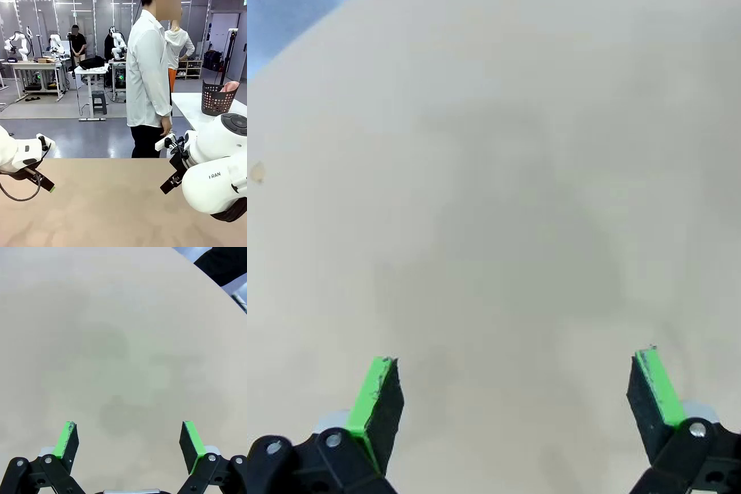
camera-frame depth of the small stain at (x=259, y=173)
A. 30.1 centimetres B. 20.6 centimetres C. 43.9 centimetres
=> A
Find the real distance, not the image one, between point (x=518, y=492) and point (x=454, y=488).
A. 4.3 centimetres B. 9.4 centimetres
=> A
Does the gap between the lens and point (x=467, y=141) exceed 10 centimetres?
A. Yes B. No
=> A
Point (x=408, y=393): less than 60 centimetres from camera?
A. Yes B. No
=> A
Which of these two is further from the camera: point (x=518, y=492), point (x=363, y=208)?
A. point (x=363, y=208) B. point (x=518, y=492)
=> A
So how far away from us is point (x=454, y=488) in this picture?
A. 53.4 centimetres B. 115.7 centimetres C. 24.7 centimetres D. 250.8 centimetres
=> C
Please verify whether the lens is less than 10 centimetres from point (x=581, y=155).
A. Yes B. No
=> B
